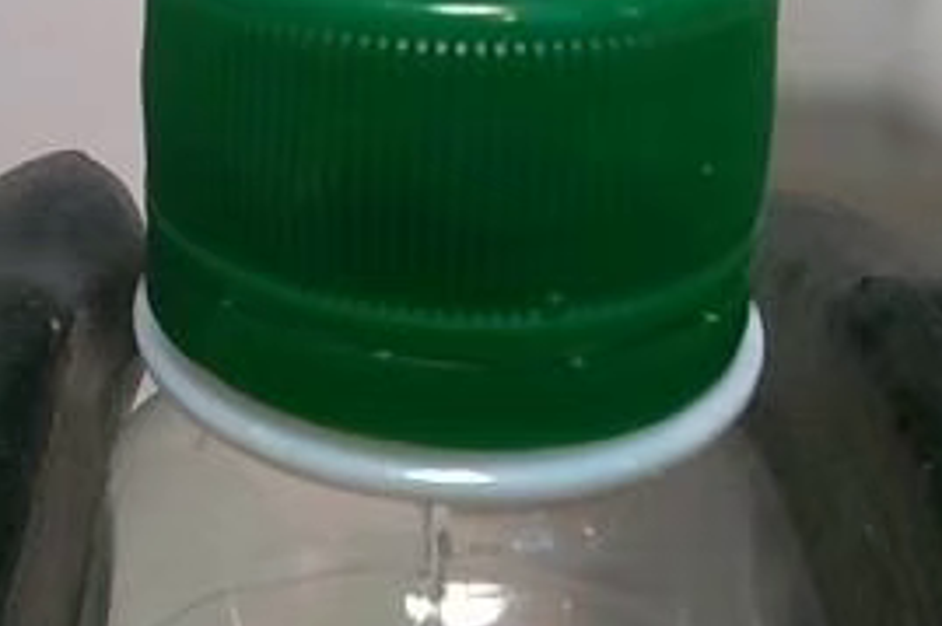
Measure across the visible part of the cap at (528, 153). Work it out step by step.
Real size ~ 3.0 cm
Edge pixels: (144, 139), (767, 162)
Size in pixels = sqrt((767 - 144)**2 + (162 - 139)**2) = 623 px
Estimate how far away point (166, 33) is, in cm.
6.9
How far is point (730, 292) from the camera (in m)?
0.07
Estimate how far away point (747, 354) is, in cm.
7.4
